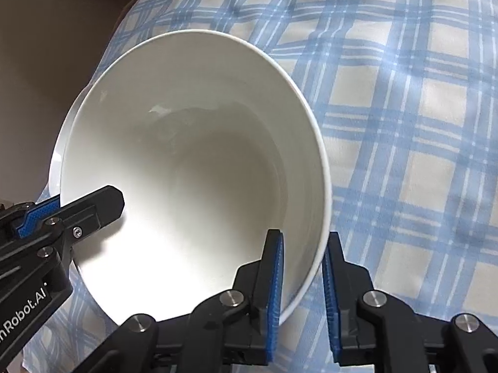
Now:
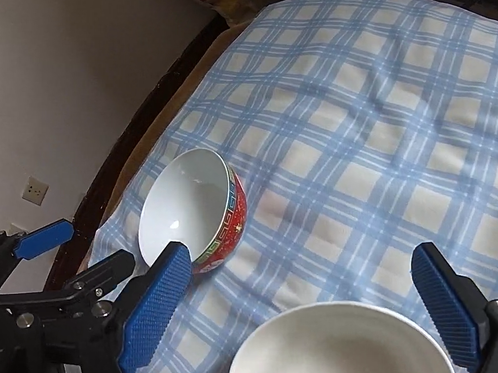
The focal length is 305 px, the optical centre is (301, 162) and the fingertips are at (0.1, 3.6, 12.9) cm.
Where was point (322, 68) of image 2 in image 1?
out of view
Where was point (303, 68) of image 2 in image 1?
[175, 4]
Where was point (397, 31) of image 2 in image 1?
out of view
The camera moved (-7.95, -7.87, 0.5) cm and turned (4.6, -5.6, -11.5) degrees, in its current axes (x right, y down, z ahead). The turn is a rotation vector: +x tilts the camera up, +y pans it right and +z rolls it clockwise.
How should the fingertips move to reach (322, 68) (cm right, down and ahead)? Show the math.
Match in image 1: out of view, so can't triangulate
Depth by eye ≈ 30.4 cm
Right of the camera ≈ 2.2 cm
Down from the camera ≈ -9.7 cm
Offset = (right, down, depth) − fingertips = (2.2, -9.7, 30.4) − (0.1, 3.6, 12.9) = (2.1, -13.3, 17.5) cm
Would the fingertips close on that exact spot? no
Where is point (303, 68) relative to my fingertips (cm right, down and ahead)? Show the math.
Match in image 1: (175, 4)
Lens distortion: too large to triangulate
Depth by eye ≈ 31.4 cm
Right of the camera ≈ 0.3 cm
Down from the camera ≈ -10.1 cm
Offset = (right, down, depth) − fingertips = (0.3, -10.1, 31.4) − (0.1, 3.6, 12.9) = (0.2, -13.7, 18.5) cm
Would the fingertips close on that exact spot? no
